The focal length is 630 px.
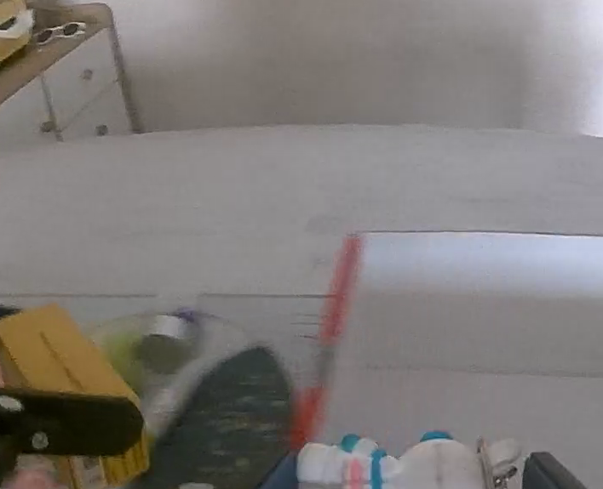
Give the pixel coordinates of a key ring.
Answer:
[401, 486]

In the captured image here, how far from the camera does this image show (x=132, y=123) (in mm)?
1403

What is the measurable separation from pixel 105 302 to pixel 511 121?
1.00 metres

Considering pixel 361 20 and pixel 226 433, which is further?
pixel 361 20

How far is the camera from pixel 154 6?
4.086 feet

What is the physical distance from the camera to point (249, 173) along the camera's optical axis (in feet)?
1.99

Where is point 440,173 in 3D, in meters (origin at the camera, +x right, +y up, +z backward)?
(0.123, 0.064, -0.558)

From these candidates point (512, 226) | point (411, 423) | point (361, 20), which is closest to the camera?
point (411, 423)

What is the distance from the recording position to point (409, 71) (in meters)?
1.23

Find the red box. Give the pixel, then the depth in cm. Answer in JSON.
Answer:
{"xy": [582, 315], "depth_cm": 31.9}

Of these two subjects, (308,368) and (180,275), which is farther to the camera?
(180,275)

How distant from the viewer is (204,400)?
0.38 meters

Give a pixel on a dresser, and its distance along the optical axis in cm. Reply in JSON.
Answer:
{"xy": [60, 73], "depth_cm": 111.1}

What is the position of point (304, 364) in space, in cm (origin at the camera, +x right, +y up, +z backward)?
(0.1, -7.5, -39.3)

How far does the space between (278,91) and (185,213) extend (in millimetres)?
800

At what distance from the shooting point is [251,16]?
1226mm

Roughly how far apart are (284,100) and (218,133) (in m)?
0.66

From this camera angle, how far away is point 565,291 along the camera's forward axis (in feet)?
1.03

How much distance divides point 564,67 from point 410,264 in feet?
3.32

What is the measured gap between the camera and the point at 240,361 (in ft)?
1.33
